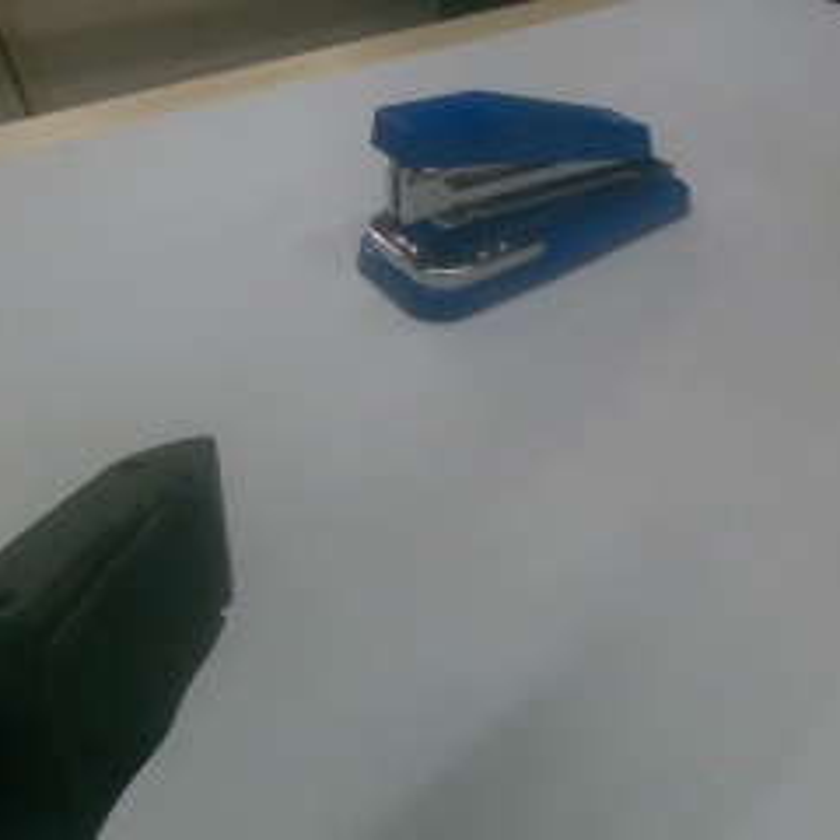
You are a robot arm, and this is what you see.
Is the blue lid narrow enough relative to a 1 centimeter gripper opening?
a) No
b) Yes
a
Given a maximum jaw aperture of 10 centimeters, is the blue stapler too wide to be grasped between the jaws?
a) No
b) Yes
a
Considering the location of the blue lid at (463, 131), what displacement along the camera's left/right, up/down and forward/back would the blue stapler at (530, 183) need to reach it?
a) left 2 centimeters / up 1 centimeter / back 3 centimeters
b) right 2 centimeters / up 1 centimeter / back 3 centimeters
a
